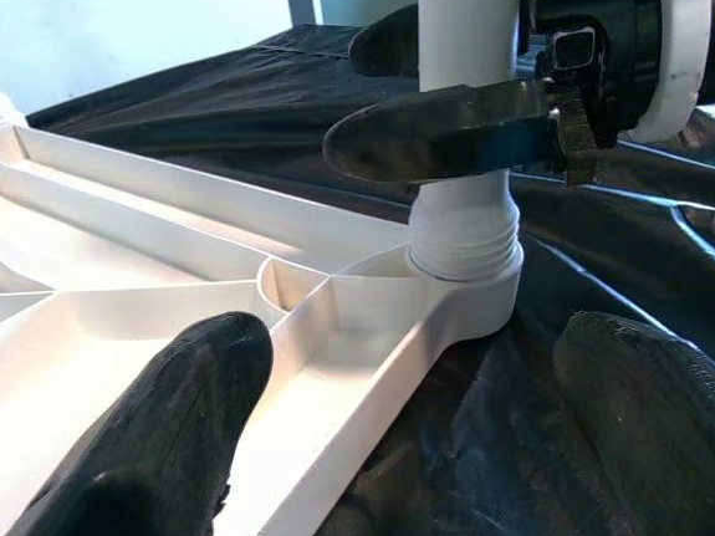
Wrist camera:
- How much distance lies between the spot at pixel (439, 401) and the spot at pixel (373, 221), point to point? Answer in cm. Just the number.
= 9.7
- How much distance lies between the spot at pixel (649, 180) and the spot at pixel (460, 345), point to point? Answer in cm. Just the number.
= 18.9
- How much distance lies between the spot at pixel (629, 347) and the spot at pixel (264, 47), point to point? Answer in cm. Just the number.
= 75.4
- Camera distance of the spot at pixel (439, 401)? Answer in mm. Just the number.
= 200
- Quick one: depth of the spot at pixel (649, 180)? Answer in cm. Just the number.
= 31.2
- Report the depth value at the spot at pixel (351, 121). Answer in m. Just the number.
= 0.156
